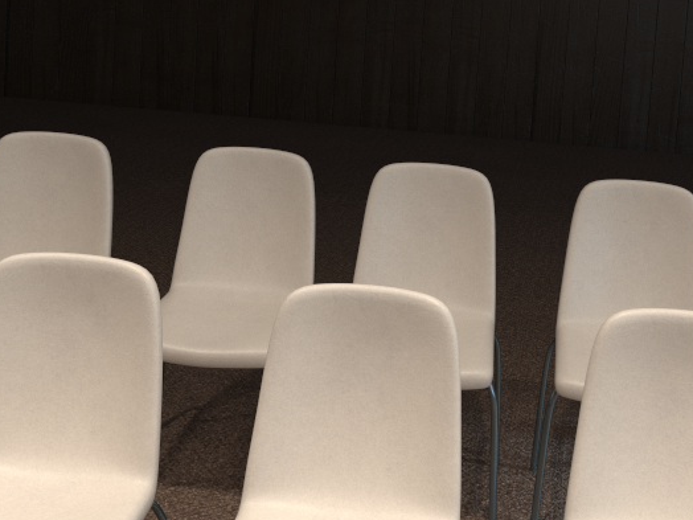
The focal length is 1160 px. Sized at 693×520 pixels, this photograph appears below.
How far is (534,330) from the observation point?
4.80 metres

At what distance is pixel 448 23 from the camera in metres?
8.40

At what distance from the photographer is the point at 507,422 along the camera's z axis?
3.98 metres

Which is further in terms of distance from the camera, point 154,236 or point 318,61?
point 318,61

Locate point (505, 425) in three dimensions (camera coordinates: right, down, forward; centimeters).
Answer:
(53, 53, 396)

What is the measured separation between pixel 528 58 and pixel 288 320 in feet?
20.7

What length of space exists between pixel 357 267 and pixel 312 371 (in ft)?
3.68

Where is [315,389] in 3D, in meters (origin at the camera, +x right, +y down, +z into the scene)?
(-0.06, 0.25, 2.47)

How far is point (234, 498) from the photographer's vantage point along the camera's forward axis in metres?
3.48

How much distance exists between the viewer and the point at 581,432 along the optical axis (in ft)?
7.83

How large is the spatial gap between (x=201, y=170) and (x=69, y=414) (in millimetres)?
1188

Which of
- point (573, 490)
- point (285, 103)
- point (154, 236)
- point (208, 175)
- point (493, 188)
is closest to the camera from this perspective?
point (573, 490)

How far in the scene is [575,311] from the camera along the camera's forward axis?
137 inches

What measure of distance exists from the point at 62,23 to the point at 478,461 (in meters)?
6.31

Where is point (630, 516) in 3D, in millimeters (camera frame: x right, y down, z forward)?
(565, 502, 2400)

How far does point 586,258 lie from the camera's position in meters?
3.47

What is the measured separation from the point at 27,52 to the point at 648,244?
671 centimetres

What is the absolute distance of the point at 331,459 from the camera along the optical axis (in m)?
2.48

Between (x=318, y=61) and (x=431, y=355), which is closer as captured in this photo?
(x=431, y=355)

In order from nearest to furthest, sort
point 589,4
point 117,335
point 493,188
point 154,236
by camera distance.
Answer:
point 117,335 → point 154,236 → point 493,188 → point 589,4

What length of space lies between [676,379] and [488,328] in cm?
109

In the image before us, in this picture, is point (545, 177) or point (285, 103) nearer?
point (545, 177)

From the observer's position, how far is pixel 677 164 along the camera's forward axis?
7.98m
